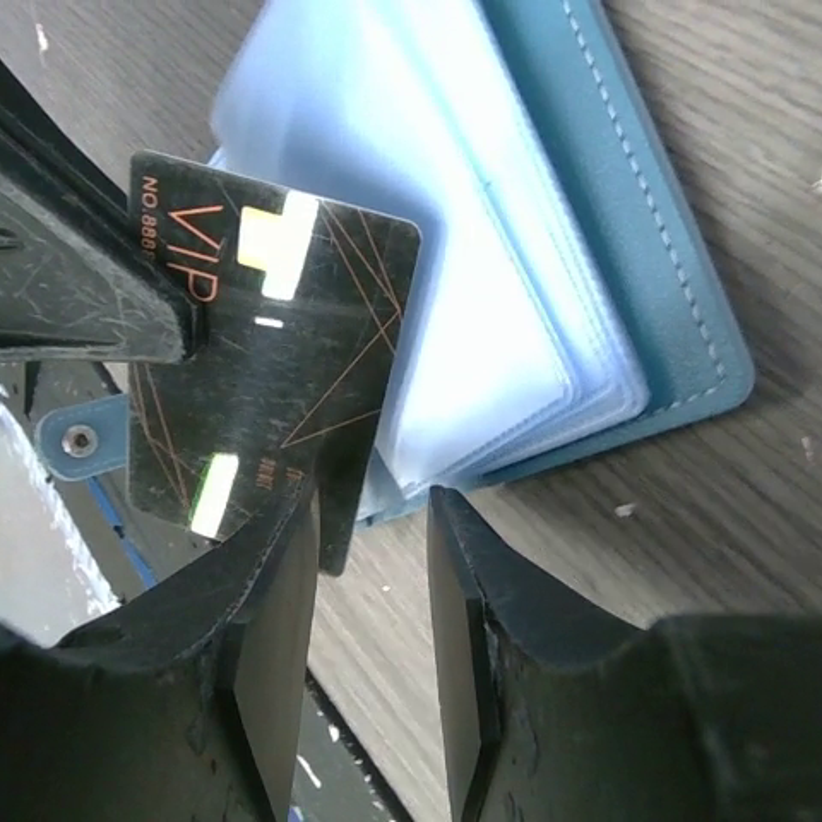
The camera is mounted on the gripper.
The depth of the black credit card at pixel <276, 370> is 5.7 in.
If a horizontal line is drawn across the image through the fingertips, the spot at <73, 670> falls below it.
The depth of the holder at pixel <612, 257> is 4.3 in.
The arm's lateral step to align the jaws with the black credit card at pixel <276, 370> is 0.7 in to the left.
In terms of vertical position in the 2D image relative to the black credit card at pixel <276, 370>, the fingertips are further down.
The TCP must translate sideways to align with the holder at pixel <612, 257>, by 1.5 in to the right.
